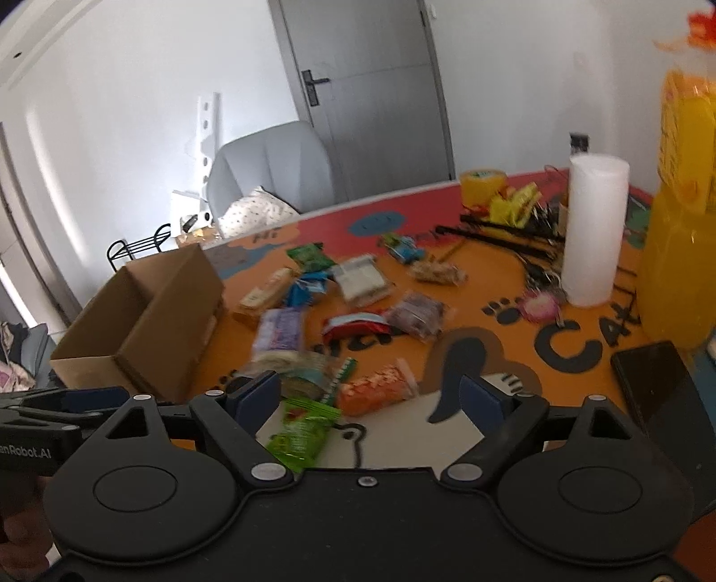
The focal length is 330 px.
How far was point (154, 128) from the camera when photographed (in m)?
1.649

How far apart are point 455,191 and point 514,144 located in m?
0.732

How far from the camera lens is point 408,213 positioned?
0.555m

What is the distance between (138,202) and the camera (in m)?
1.914

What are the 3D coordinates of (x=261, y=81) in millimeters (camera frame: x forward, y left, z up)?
(1608, 628, 1262)

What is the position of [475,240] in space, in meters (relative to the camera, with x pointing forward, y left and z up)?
(0.435, -0.147, 0.076)

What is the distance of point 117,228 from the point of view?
2004 mm

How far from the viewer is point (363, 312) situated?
0.364m

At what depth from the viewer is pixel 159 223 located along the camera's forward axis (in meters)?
2.026

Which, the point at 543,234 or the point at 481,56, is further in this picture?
the point at 481,56

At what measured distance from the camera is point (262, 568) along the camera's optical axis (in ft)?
0.109

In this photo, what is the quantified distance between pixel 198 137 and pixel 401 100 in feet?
4.101

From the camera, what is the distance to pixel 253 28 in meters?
1.402

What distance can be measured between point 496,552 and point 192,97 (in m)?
2.280

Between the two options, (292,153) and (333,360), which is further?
(292,153)

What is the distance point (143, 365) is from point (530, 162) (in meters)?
1.209

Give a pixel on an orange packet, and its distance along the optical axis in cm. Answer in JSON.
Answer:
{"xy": [381, 383], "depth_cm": 25.5}

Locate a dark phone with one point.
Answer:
[655, 379]

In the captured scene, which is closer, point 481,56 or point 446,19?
point 481,56
